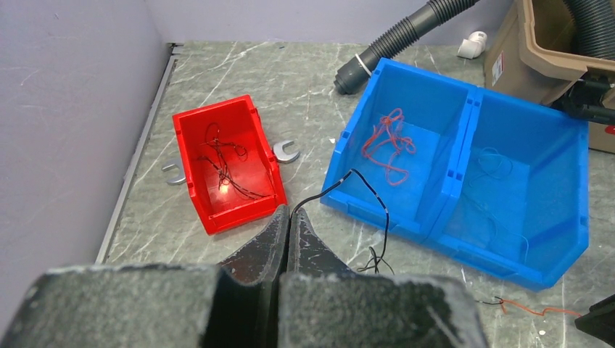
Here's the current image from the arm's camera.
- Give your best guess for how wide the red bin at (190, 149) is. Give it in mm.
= 123
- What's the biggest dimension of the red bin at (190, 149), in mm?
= 185
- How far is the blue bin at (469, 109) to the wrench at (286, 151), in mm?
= 288
